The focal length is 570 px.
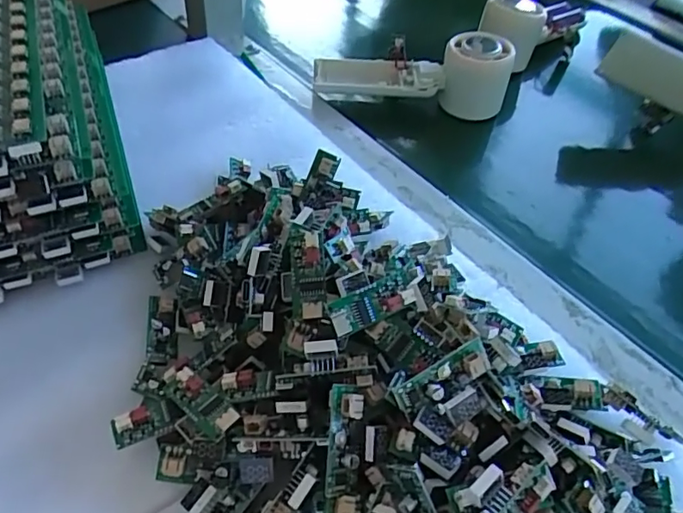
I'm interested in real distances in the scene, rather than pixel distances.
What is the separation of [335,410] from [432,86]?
13.33 inches

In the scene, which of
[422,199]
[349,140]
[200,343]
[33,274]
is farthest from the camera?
[349,140]

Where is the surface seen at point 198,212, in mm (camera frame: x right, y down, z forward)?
(-79, -24, 311)

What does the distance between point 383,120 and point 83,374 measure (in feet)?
1.117

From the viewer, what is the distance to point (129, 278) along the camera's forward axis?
30.1 cm

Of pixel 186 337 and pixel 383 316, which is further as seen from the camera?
pixel 186 337

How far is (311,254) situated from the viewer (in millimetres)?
237

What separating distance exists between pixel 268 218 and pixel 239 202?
65 mm

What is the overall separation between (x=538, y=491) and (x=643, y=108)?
41.9 cm

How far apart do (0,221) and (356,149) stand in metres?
0.260

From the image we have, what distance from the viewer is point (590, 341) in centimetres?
33.4

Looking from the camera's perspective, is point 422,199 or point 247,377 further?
point 422,199

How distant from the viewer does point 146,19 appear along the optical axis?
0.591 meters

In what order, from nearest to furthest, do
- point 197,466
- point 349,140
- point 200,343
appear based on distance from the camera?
point 197,466, point 200,343, point 349,140

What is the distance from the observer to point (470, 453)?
20.9cm

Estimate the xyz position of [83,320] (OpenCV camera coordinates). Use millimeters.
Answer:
(-131, 33, 287)

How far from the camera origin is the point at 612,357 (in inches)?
12.74

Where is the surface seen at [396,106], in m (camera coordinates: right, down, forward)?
(0.048, -0.133, 0.501)

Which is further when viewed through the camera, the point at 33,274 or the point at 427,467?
the point at 33,274

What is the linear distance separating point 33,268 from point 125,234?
0.048m

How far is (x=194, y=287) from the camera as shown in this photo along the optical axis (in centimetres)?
27.4

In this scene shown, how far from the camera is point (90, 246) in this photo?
29.3cm

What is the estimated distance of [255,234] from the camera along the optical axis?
25.5cm
